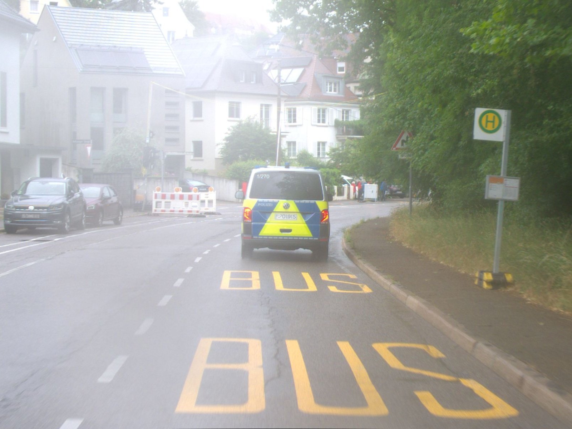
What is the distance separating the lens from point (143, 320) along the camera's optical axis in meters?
13.8

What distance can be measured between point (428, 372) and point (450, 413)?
1917 millimetres

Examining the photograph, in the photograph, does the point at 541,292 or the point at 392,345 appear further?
the point at 541,292

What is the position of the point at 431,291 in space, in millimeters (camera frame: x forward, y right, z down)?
(17056, 2027, 1064)

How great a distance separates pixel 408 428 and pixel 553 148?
42.7 feet

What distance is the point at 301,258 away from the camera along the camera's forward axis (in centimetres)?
2454

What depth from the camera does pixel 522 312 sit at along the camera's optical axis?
14.2 m

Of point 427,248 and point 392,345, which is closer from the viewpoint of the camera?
point 392,345

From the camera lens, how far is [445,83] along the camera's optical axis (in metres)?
25.6

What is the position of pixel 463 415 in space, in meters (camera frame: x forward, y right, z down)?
(8.64, 1.25, 1.40)

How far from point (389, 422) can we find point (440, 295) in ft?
26.9

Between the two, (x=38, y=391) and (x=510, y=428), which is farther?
(x=38, y=391)

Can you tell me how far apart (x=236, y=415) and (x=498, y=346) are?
12.3 feet

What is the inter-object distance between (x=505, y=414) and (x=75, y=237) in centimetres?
2480

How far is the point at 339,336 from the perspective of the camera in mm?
12814

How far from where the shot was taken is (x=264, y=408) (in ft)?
28.3

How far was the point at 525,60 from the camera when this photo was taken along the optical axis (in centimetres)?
1594

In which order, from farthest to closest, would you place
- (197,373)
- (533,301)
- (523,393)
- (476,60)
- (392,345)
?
(476,60)
(533,301)
(392,345)
(197,373)
(523,393)

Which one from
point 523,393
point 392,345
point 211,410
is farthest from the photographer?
point 392,345

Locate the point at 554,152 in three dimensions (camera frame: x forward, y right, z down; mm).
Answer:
(20651, 4518, -1033)

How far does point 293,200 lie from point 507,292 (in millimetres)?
8107

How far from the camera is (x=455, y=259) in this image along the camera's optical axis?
914 inches

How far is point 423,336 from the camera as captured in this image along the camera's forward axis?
42.4 feet
